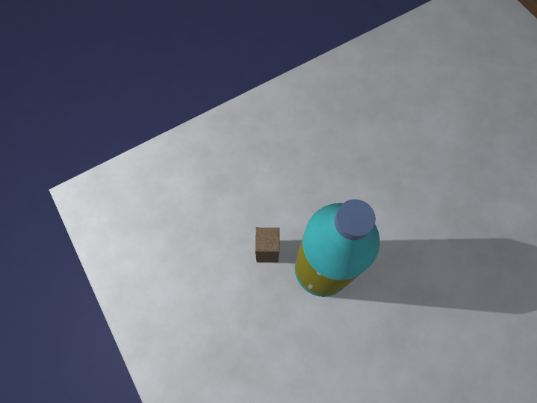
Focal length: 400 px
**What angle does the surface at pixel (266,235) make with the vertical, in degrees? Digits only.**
90

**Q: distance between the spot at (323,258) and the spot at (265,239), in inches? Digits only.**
4.5

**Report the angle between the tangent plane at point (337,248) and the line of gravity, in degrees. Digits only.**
28

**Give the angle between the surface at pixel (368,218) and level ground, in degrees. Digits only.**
0

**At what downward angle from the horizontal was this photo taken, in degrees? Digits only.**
70

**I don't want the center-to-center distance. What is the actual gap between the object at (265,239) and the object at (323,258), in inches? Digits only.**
0.8

